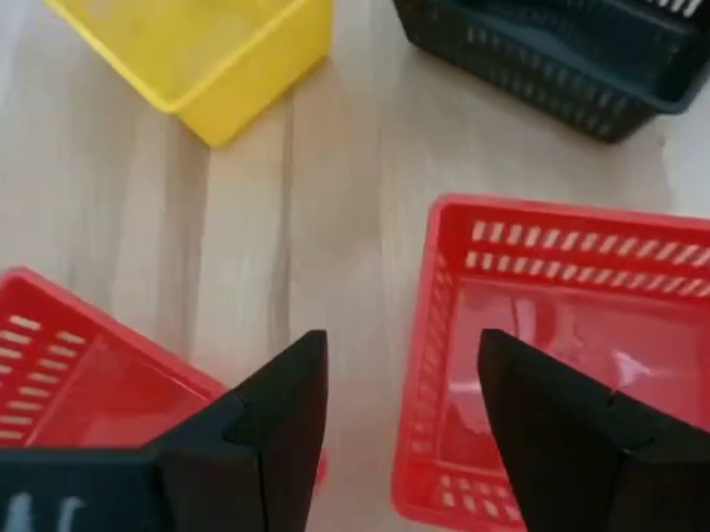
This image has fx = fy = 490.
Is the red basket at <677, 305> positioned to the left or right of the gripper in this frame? right
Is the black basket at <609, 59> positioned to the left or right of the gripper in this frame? right
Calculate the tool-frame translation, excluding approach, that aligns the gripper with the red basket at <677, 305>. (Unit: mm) 128 mm right and 33 mm down
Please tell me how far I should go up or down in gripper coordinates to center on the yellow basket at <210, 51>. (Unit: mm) 75 mm up
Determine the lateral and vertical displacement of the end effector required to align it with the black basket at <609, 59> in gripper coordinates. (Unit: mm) 121 mm right and 69 mm up
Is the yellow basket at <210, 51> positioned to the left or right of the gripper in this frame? left
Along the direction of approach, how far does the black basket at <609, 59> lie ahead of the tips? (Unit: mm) around 178 mm
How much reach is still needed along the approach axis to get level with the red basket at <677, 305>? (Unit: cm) around 9.4 cm
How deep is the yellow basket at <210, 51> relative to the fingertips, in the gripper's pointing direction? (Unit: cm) around 22.3 cm
